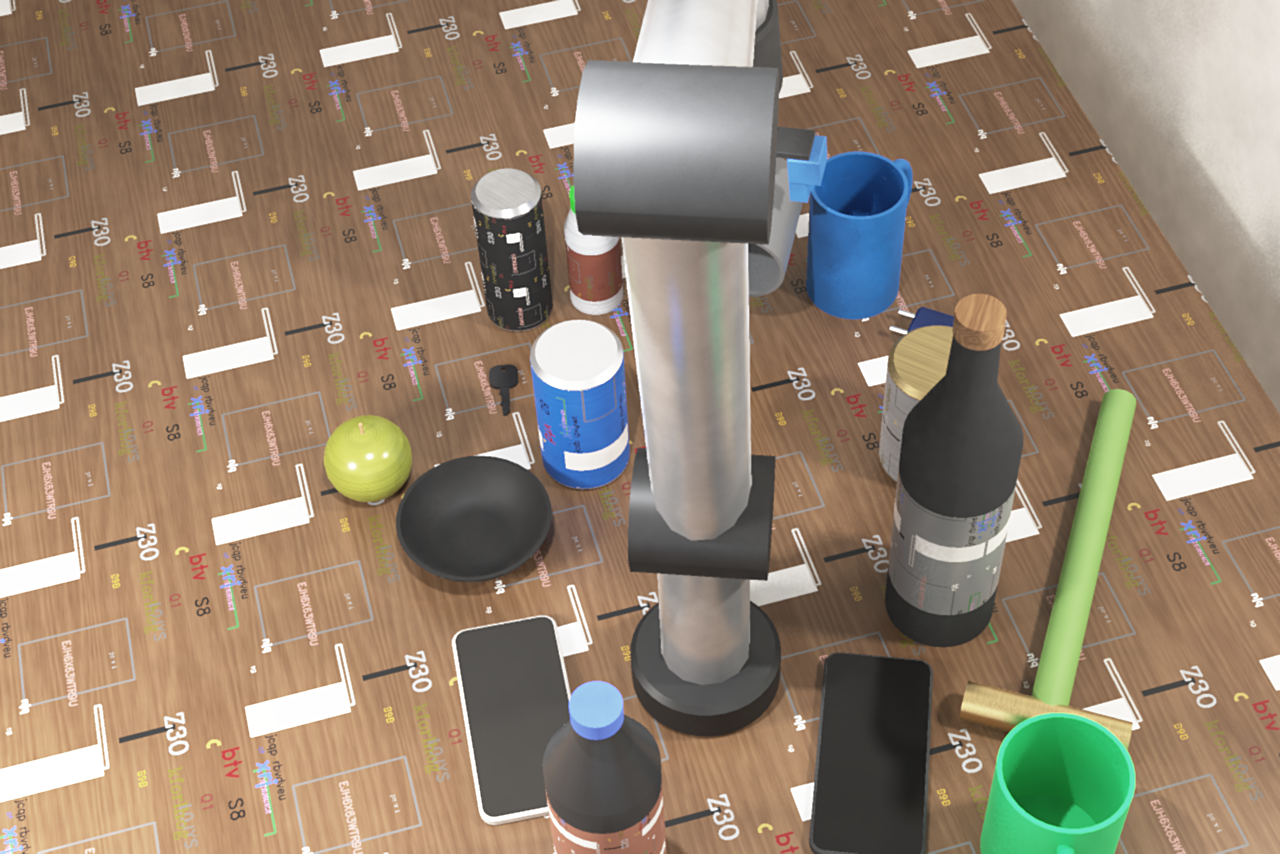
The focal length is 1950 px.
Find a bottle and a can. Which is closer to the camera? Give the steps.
Bottle: at (592, 268), depth ≈ 152.6 cm
Can: at (581, 403), depth ≈ 137.4 cm
Comparison: 137.4 < 152.6
Answer: can
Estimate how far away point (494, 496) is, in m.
1.44
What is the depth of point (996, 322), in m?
1.14
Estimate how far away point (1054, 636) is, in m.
1.33
